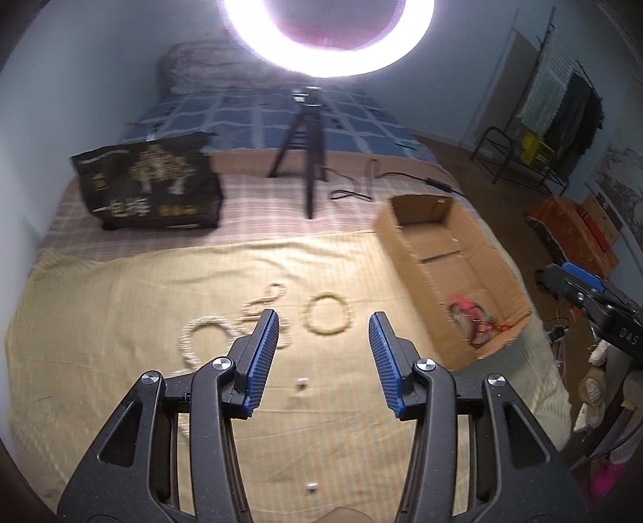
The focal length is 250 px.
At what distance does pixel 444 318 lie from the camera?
0.252 meters

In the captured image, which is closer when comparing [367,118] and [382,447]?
[382,447]

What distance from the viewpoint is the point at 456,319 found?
29.2 centimetres

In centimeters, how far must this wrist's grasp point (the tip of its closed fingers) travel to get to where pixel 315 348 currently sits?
15.0

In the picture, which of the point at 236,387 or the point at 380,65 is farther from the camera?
the point at 380,65

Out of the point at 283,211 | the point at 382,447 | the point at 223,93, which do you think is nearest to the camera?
the point at 382,447

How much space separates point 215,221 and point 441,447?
1.185 ft

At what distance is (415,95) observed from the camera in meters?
1.473

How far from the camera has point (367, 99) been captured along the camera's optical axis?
104.5 centimetres

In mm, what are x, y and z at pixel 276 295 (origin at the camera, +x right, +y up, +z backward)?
(-54, -51, -293)

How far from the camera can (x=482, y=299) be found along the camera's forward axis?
13.35 inches

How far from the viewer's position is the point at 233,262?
0.311 metres

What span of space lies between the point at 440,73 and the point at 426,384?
202.7 centimetres

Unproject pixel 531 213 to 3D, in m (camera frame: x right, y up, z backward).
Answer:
(1.492, 0.284, -1.282)

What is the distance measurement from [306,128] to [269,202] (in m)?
0.136

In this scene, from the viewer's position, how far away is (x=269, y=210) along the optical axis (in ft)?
1.270

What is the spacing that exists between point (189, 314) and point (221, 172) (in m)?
0.289

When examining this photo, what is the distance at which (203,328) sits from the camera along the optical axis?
0.821 feet

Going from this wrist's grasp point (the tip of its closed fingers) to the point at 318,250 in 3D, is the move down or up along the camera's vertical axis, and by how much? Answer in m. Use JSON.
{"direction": "up", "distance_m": 0.039}

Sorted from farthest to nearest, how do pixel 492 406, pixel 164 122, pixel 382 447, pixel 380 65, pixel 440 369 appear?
pixel 164 122 → pixel 380 65 → pixel 382 447 → pixel 440 369 → pixel 492 406

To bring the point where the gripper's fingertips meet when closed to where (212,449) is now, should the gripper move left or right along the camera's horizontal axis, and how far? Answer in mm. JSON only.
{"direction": "left", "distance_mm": 26}

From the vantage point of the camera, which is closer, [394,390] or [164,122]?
[394,390]

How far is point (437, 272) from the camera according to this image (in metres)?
0.358

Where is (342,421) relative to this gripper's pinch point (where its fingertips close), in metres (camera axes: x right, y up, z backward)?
(0.022, -0.139, -0.084)

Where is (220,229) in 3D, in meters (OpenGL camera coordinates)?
(-0.150, 0.037, -0.346)

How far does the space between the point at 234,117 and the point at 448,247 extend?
670 millimetres

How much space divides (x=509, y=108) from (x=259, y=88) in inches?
85.73
